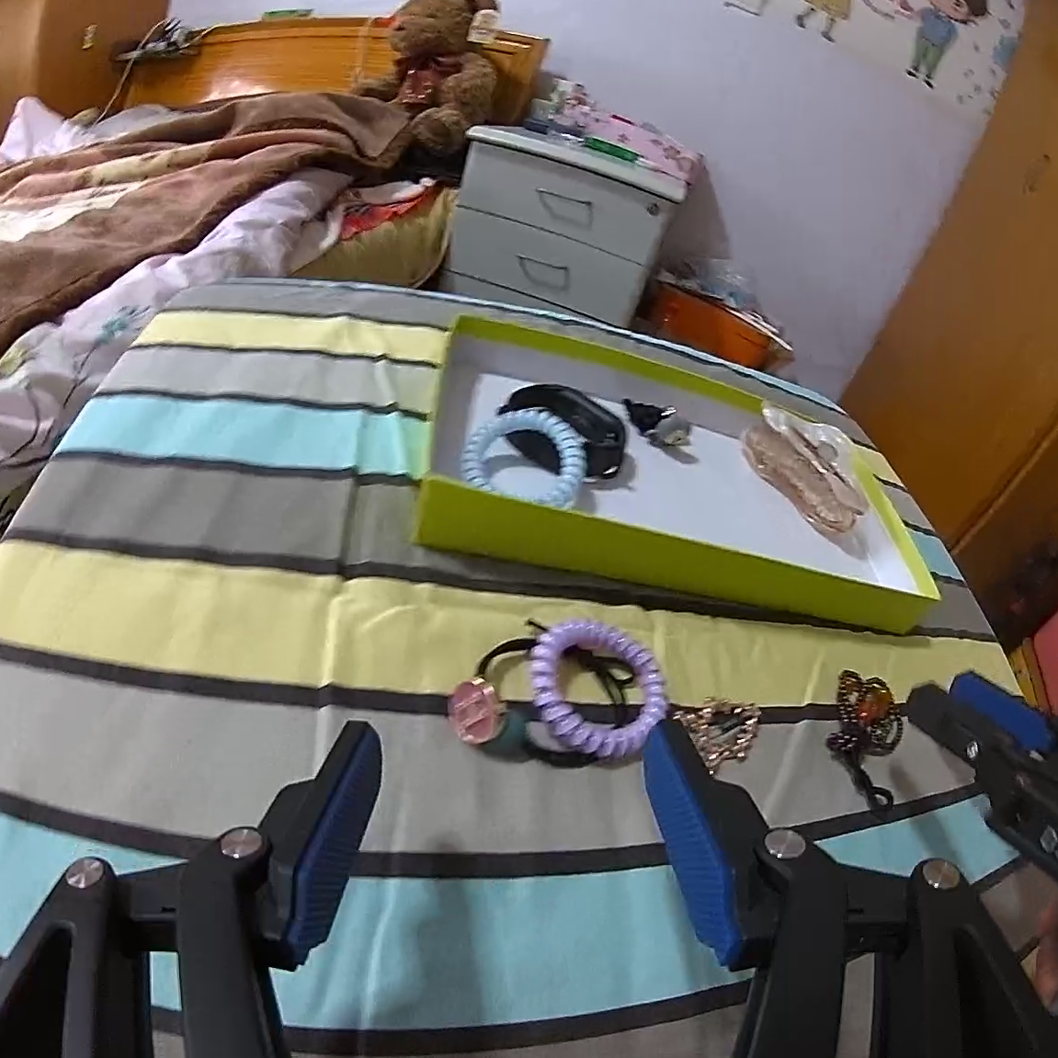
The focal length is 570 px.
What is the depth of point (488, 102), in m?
0.891
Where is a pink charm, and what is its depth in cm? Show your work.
Location: (475, 710)
Endpoints: (459, 685), (493, 739)
Size in the image = √((493 - 459)² + (739 - 685)²) = 64 px
Real size ≈ 2.0 cm
Distance from the camera = focal length × real size / size in the image = 570 × 2.0 / 64 = 17.8 cm
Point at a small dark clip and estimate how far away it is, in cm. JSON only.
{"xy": [657, 420], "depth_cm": 29.7}
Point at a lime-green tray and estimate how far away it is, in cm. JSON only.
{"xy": [657, 565], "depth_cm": 22.3}
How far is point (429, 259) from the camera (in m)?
0.938
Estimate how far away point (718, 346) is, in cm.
115.7
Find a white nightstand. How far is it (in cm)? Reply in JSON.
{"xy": [565, 221], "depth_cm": 87.1}
